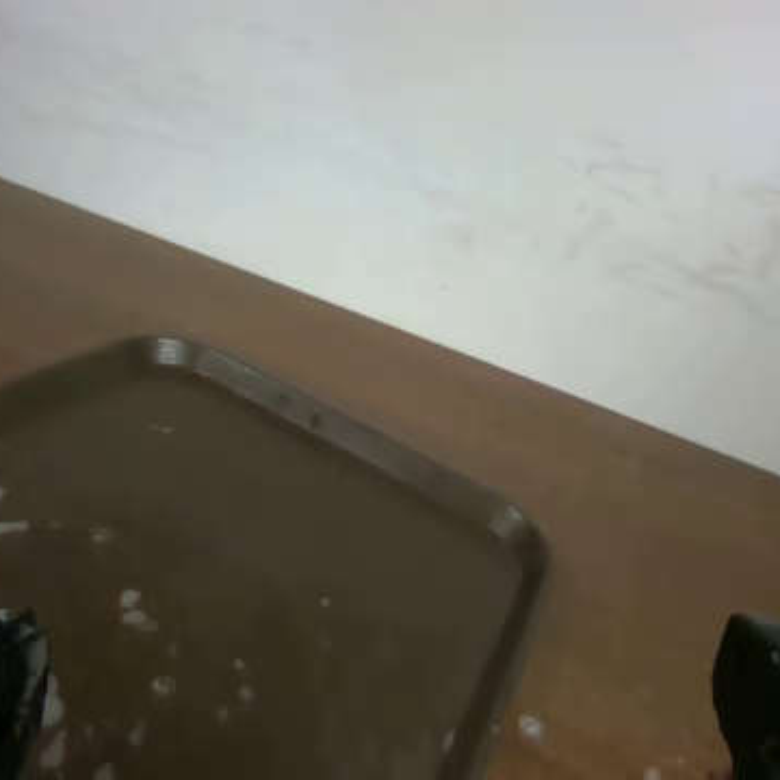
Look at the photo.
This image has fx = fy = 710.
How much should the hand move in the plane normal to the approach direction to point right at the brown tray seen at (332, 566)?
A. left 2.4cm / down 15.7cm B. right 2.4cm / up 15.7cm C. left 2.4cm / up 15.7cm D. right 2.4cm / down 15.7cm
A
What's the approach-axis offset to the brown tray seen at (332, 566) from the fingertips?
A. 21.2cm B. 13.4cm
A
